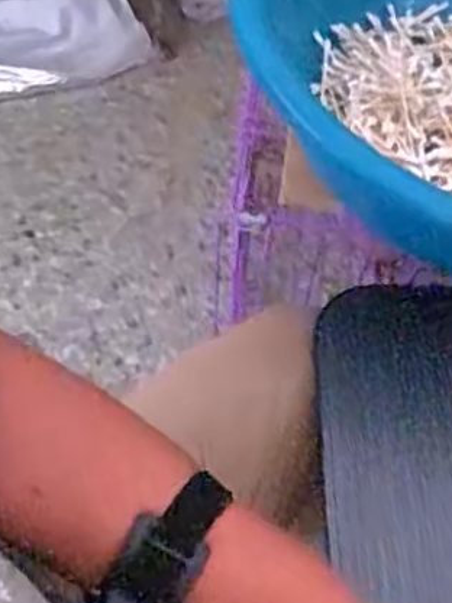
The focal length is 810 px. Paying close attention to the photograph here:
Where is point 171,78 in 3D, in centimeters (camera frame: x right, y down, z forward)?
(-8.7, -35.3, 127.9)

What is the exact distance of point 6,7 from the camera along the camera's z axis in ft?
4.05

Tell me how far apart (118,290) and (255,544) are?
0.77 m

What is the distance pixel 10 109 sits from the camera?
123.1cm

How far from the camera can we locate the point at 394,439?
0.52 meters

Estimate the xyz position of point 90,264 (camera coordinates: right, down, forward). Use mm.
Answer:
(-189, -52, 1119)

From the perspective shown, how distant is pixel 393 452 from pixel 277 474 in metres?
0.08

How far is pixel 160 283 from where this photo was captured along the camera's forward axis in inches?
43.90

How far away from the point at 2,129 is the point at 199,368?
776 mm

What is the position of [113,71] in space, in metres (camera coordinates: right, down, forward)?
(-0.179, -0.365, 1.280)

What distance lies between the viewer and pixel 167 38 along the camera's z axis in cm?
128.3

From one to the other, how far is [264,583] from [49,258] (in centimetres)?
83.6

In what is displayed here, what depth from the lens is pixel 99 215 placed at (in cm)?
116.6

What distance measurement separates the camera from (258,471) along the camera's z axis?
0.53 meters

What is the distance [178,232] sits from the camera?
114.2 centimetres

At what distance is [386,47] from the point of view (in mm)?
651
